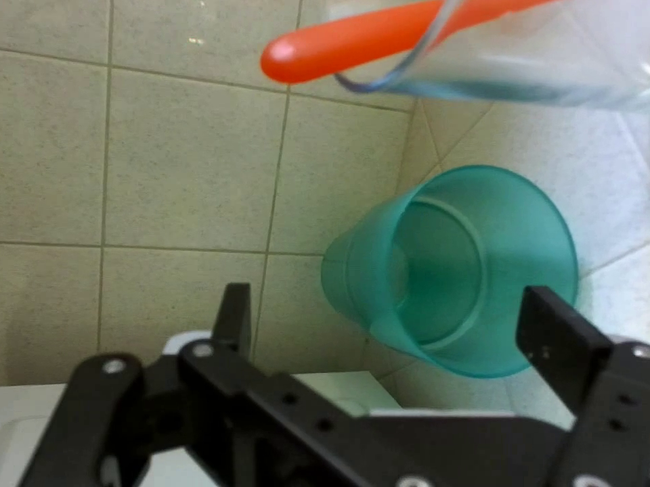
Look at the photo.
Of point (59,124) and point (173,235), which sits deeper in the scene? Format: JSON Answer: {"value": "point (173,235)"}
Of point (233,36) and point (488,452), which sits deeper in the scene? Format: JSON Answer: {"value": "point (233,36)"}
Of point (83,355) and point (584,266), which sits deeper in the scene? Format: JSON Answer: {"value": "point (83,355)"}
